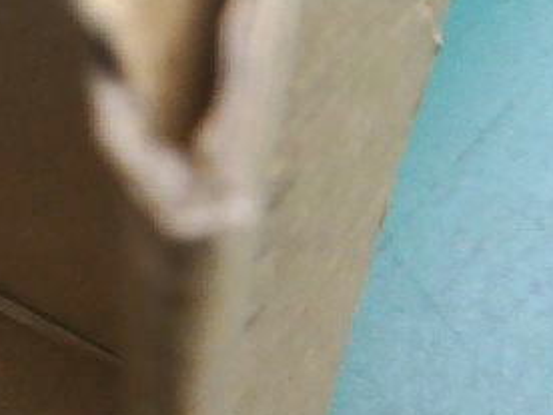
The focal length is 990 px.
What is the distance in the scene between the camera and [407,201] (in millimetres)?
273

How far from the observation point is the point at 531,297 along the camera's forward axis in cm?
25.9

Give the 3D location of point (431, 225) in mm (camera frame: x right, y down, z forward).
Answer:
(41, 5, 269)

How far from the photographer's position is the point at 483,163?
0.919 feet

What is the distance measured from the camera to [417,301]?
0.844 feet

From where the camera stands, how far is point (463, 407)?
24.3cm

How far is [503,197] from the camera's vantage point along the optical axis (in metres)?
0.28

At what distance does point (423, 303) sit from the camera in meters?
0.26

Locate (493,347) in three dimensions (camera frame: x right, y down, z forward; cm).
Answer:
(5.3, 3.5, 25.1)

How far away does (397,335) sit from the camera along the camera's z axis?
25.2cm

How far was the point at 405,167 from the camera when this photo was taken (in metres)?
0.28
